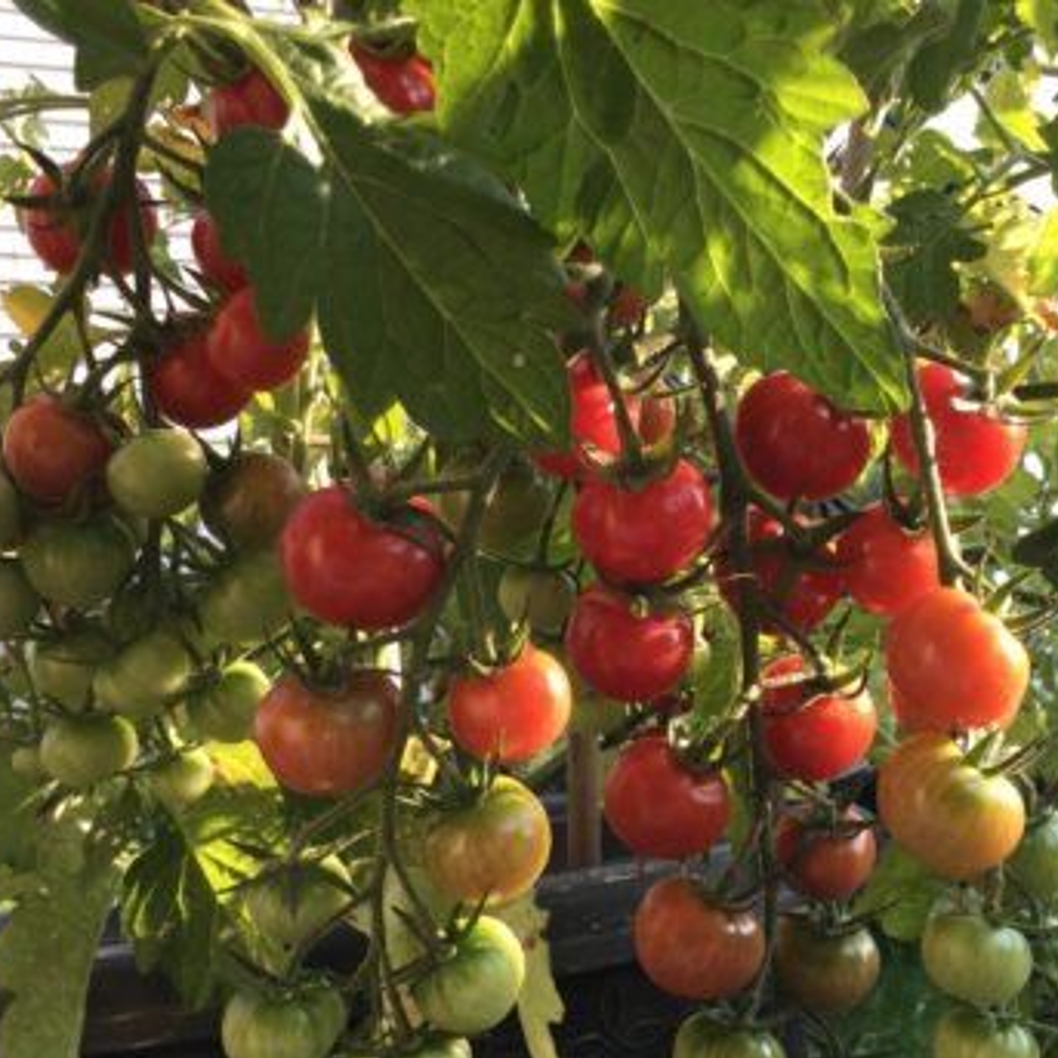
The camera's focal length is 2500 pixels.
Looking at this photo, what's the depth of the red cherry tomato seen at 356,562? It's 47.7 cm away.
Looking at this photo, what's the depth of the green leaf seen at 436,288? It's 41.4 cm away.
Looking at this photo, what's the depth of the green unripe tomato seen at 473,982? It's 49.8 cm away.
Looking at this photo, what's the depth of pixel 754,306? It's 41.6 cm away.
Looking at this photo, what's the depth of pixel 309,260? It's 40.9 cm away.
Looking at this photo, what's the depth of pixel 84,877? It's 57.6 cm away.
